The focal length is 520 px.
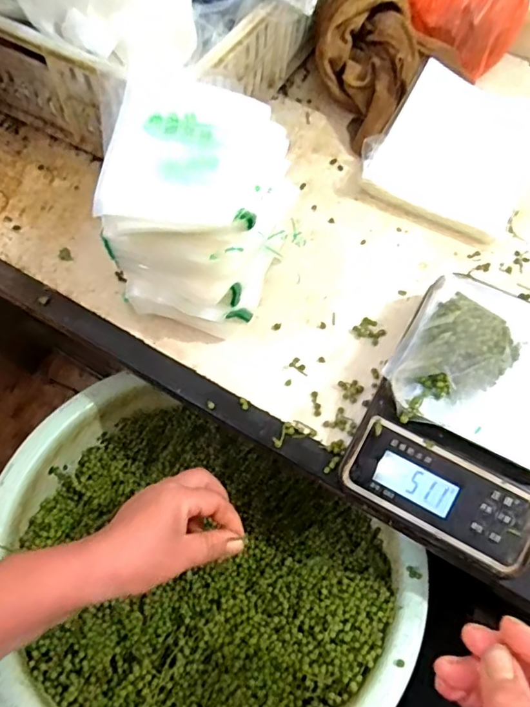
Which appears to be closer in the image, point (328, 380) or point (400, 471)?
point (400, 471)

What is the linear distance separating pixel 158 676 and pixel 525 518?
317 mm

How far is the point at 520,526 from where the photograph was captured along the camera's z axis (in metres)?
0.383

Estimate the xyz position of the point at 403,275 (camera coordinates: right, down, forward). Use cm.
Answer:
(13.8, -7.8, 51.5)

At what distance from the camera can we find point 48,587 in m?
0.333

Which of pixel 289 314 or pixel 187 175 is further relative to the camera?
pixel 289 314

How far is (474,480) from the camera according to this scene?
395mm

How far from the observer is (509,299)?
17.42 inches

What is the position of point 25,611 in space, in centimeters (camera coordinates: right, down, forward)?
(-15.0, 16.1, 32.4)

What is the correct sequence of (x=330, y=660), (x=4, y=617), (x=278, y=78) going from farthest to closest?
(x=278, y=78) > (x=330, y=660) > (x=4, y=617)

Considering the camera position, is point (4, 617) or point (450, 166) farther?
point (450, 166)

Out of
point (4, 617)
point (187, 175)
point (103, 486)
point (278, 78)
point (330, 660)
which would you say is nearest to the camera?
point (4, 617)

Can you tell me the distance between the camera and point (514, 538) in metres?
0.384

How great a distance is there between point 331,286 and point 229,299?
122 mm

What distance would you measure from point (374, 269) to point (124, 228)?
25.8cm

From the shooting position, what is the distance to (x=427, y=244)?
1.763 ft

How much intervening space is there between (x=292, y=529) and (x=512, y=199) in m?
0.420

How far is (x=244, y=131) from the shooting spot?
16.14 inches

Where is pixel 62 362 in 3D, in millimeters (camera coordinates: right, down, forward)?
(-375, 16, 959)

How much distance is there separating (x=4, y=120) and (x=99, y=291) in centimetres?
27.0

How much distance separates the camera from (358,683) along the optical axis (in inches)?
16.27

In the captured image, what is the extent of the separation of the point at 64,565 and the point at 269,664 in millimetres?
203

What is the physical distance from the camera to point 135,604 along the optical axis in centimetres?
45.5
